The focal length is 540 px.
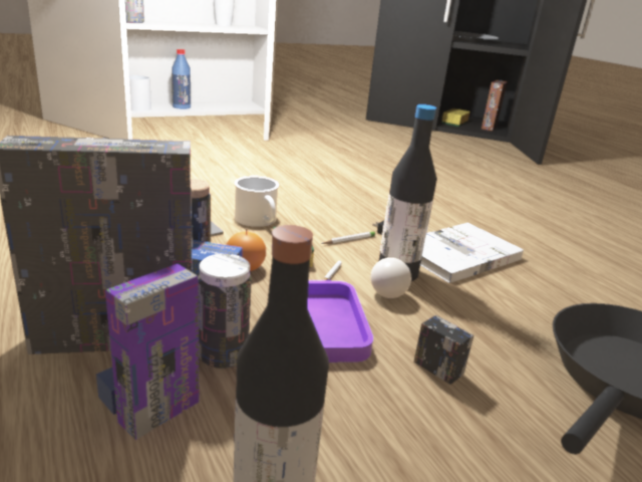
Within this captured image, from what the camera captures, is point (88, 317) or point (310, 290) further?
point (310, 290)

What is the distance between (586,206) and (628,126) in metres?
1.296

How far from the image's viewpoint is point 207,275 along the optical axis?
25.64 inches

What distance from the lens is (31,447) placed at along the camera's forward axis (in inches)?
22.31

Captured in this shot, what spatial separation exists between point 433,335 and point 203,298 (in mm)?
305

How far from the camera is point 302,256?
38.9 cm

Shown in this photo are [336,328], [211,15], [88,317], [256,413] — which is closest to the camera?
[256,413]

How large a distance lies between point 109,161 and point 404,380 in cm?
46.1

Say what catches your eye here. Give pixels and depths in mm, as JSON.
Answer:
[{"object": "ball", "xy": [390, 278], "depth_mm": 872}, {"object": "box", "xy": [443, 348], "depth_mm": 716}, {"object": "pan", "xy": [639, 369], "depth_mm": 790}]

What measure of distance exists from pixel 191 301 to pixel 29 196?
0.740 ft

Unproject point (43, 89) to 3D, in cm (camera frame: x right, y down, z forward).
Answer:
(-85.4, -46.5, 165.0)

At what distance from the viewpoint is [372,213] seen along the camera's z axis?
1.243 meters

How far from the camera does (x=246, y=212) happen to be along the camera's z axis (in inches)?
43.65

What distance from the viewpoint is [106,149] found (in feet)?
2.009

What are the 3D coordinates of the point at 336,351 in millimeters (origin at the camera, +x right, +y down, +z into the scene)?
(21, 151, 736)

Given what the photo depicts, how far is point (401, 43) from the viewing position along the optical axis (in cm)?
193.3

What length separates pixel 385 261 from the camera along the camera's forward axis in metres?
0.890

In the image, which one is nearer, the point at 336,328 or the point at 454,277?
the point at 336,328
